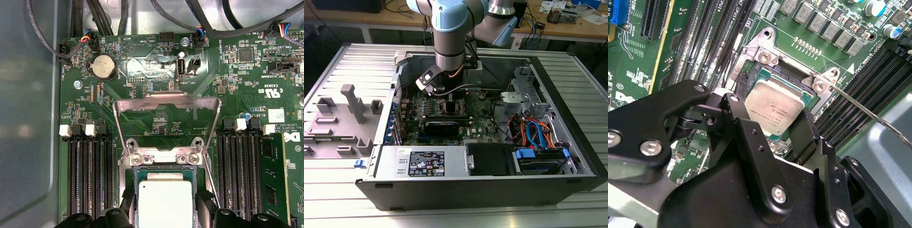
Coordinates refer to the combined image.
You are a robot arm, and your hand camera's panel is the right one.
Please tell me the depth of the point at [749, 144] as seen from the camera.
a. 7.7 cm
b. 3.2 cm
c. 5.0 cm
a. 7.7 cm
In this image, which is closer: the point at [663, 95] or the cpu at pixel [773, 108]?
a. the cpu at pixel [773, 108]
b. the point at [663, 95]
b. the point at [663, 95]
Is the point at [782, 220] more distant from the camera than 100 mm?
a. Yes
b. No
b. No
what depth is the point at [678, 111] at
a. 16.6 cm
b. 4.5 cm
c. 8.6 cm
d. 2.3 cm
c. 8.6 cm
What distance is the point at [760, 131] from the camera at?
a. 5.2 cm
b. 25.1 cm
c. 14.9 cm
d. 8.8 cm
d. 8.8 cm
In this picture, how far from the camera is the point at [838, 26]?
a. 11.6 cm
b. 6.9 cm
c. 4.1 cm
a. 11.6 cm
